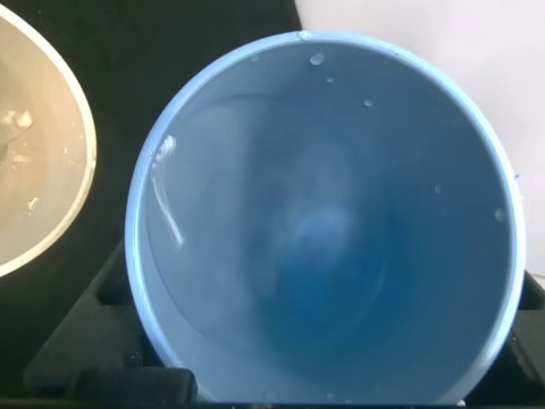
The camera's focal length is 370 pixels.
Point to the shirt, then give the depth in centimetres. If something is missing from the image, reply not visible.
not visible
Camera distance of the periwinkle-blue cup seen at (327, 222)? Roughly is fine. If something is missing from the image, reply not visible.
Around 12 cm
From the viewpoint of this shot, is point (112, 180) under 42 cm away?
Yes
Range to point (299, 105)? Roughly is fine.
Around 10 cm
